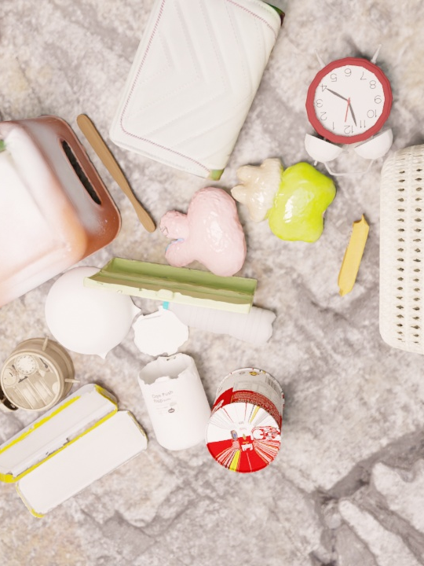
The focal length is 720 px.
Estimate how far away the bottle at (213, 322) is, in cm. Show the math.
Endpoints: (163, 303), (272, 333)
Physical size ~ 13.9 cm
Size in the image = sqrt((272 - 163)**2 + (333 - 303)**2) = 113 px
Depth = focal length * physical size / size in the image = 720 * 13.9 / 113 = 88.6 cm
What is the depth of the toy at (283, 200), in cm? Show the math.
Endpoints: (231, 191), (336, 191)
Physical size ~ 12.2 cm
Size in the image = 336 - 231 = 105 px
Depth = focal length * physical size / size in the image = 720 * 12.2 / 105 = 83.7 cm
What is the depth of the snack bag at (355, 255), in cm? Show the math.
Endpoints: (364, 215), (342, 295)
Physical size ~ 9.7 cm
Size in the image = sqrt((364 - 342)**2 + (295 - 215)**2) = 83 px
Depth = focal length * physical size / size in the image = 720 * 9.7 / 83 = 84.1 cm
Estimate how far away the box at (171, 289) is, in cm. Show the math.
Endpoints: (87, 276), (253, 302)
Physical size ~ 19.4 cm
Size in the image = sqrt((253 - 87)**2 + (302 - 276)**2) = 168 px
Depth = focal length * physical size / size in the image = 720 * 19.4 / 168 = 83.1 cm
